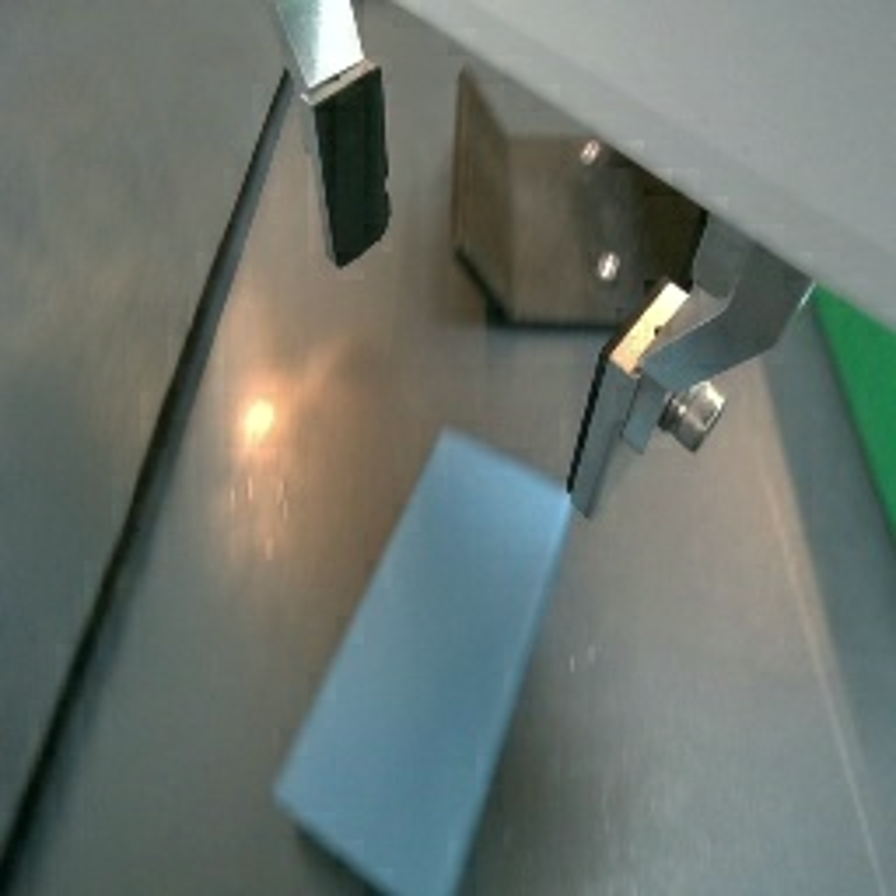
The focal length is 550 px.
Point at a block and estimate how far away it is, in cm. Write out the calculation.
Location: (390, 771)
Opposite edges: (351, 630), (513, 705)
Span in the image = sqrt((513 - 351)^2 + (705 - 630)^2) = 179 px
Actual span: about 4.8 cm
Distance from the camera = focal length * actual span / span in the image = 550 * 4.8 / 179 = 14.7 cm
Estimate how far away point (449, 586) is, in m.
0.164
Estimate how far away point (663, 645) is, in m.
0.187
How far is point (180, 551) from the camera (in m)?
0.207
